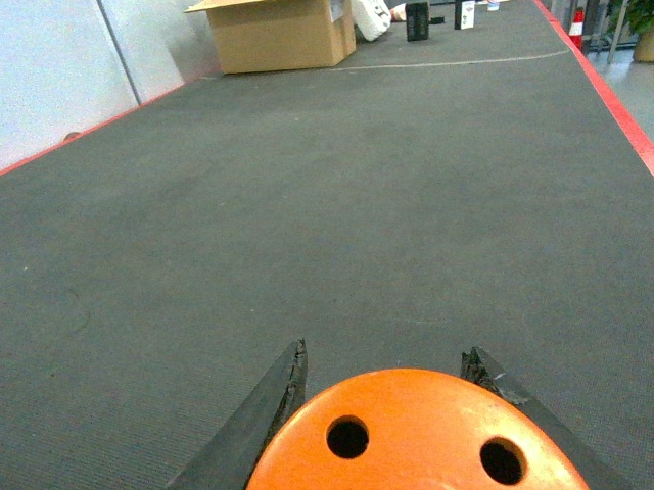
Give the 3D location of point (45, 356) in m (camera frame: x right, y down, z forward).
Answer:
(-0.299, 0.108, 0.421)

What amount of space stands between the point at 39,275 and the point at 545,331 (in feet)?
2.051

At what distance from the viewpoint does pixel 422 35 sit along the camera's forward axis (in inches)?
62.44

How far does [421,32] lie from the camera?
1.581 m

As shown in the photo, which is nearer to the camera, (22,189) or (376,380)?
(376,380)

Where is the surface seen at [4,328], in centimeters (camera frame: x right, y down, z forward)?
(-38.1, 8.7, 47.0)

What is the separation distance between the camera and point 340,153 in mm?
771

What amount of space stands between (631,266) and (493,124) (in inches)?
18.68

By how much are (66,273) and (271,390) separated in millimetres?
583

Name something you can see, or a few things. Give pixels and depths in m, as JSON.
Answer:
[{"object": "orange cap", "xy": [409, 430], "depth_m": 0.061}]

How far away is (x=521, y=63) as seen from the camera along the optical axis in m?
1.121

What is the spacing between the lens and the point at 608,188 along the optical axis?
55.0cm

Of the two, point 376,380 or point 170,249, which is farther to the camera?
point 170,249

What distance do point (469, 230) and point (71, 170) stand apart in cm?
85.9

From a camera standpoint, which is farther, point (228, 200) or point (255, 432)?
point (228, 200)

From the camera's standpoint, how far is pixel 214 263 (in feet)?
1.705

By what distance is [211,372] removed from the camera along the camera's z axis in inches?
14.70

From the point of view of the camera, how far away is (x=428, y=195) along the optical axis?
0.596 m
